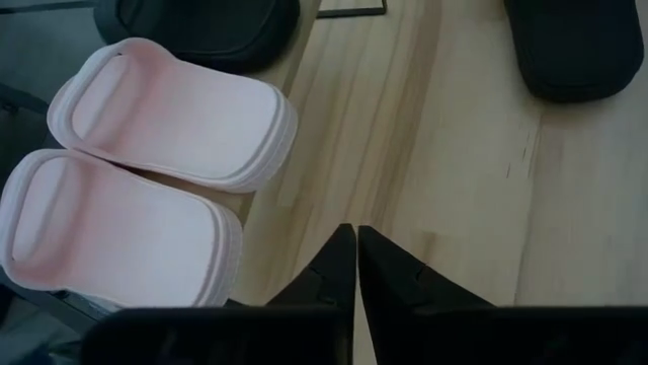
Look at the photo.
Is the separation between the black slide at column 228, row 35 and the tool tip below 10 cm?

no

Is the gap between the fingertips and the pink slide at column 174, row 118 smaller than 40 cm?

yes

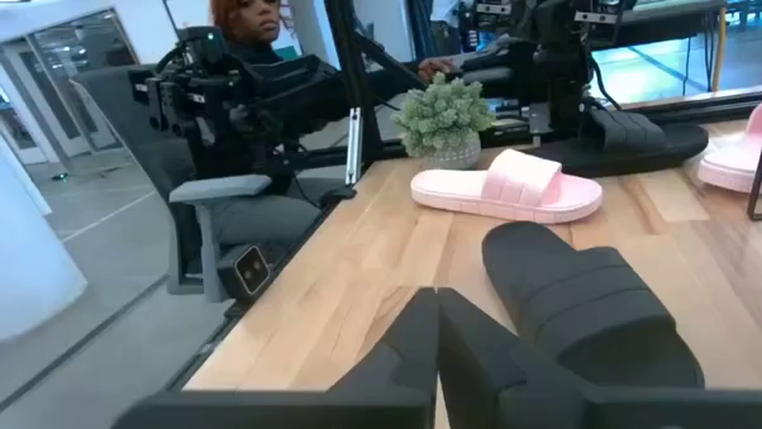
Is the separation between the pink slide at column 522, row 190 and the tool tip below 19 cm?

no

